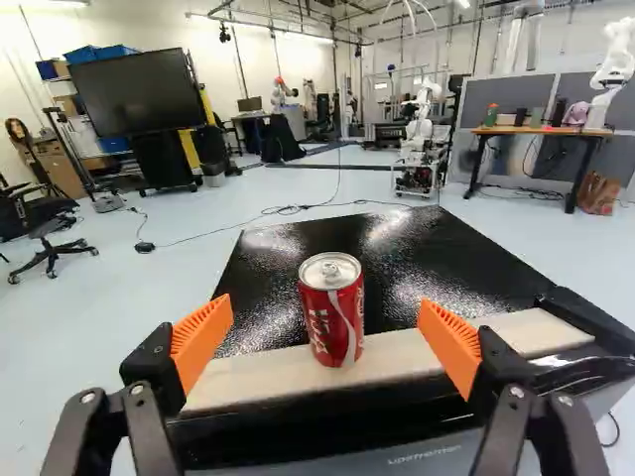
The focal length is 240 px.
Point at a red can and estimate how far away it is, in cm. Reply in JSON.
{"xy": [331, 280], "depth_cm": 19.7}
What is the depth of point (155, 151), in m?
3.540
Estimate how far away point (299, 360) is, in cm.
25.0
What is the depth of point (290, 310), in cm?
31.9
